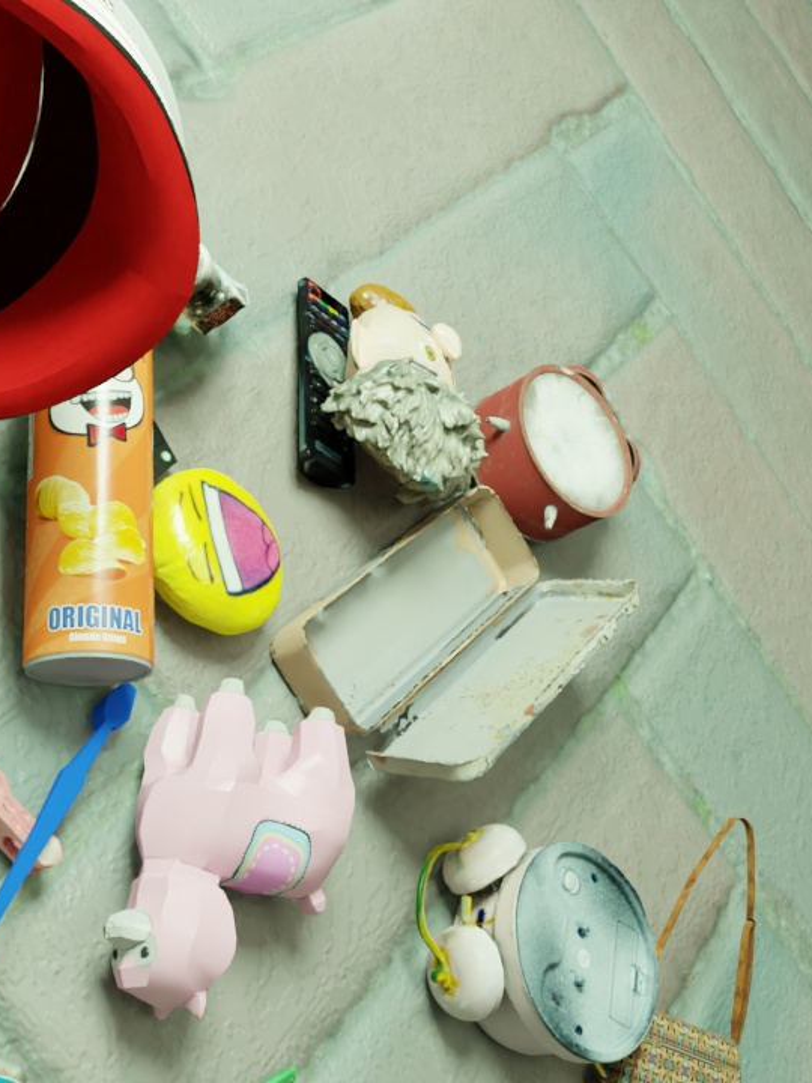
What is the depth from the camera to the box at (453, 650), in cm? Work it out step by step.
Opposite edges: (497, 498), (302, 706)
Real span across the view ~ 16.6 cm
Span in pixels = sqrt((497 - 302)**2 + (706 - 498)**2) = 285 px
Focal length ~ 1380 px
Distance = focal length * real span / span in pixels = 1380 * 16.6 / 285 = 80.4 cm
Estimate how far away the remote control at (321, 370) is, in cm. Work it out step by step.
Opposite edges: (324, 289), (327, 488)
Real span across the view ~ 12.3 cm
Span in pixels = sqrt((327 - 324)**2 + (488 - 289)**2) = 199 px
Distance = focal length * real span / span in pixels = 1380 * 12.3 / 199 = 85.3 cm
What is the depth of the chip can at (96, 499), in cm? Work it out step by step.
Opposite edges: (96, 386), (96, 687)
Real span across the view ~ 15.0 cm
Span in pixels = 687 - 386 = 301 px
Distance = focal length * real span / span in pixels = 1380 * 15.0 / 301 = 68.8 cm
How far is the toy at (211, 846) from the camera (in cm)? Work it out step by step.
Opposite edges: (237, 678), (160, 1017)
Real span across the view ~ 16.8 cm
Span in pixels = sqrt((237 - 160)**2 + (1017 - 678)**2) = 348 px
Distance = focal length * real span / span in pixels = 1380 * 16.8 / 348 = 66.6 cm
